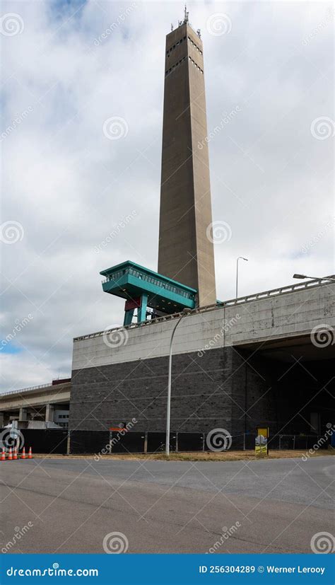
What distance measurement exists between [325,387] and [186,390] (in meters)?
17.8

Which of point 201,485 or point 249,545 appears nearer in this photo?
point 249,545

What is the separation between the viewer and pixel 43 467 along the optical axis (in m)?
19.1

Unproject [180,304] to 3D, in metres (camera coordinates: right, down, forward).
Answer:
(2.03, 1.86, 73.19)

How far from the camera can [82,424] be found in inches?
2266

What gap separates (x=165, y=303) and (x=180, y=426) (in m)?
29.6

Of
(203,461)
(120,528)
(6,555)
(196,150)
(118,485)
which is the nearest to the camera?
(6,555)

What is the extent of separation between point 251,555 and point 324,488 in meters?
9.18

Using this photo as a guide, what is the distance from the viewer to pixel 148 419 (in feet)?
160

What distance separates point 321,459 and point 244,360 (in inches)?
562

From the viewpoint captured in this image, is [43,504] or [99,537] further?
[43,504]

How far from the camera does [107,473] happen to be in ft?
55.7

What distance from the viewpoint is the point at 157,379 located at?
1905 inches

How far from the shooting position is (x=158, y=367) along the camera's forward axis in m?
48.6

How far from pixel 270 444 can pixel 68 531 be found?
35.0 m

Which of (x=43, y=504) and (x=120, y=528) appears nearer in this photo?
(x=120, y=528)

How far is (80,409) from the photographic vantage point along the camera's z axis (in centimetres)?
5831

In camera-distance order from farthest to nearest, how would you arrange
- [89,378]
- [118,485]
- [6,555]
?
[89,378] > [118,485] > [6,555]

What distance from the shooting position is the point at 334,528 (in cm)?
805

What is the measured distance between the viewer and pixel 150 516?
8570 mm

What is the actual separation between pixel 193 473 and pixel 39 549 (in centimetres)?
1259

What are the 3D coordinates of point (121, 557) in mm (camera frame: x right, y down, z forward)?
(-566, 3279, 5859)

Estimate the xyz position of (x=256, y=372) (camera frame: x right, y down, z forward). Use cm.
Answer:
(834, 745, 4406)
